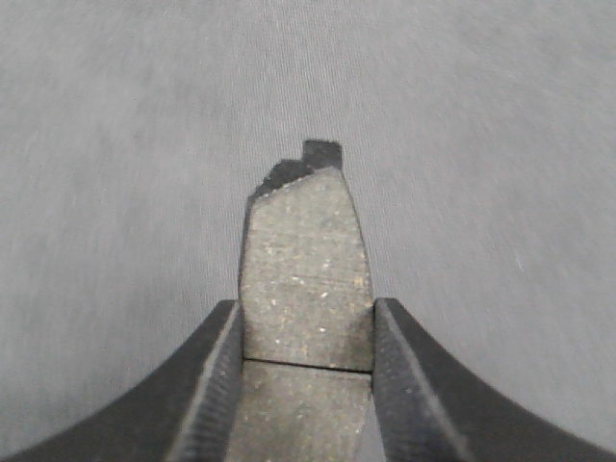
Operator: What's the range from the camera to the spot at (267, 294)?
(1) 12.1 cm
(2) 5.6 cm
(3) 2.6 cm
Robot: (1)
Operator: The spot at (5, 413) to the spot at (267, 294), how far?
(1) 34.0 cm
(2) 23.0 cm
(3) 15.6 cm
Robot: (2)
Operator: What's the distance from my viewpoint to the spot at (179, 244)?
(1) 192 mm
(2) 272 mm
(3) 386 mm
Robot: (2)
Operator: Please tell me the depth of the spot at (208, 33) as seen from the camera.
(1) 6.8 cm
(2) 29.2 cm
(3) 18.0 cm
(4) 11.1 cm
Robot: (2)
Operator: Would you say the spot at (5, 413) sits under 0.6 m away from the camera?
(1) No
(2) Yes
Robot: (2)
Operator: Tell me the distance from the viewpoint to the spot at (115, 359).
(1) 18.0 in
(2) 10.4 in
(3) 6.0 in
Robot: (2)
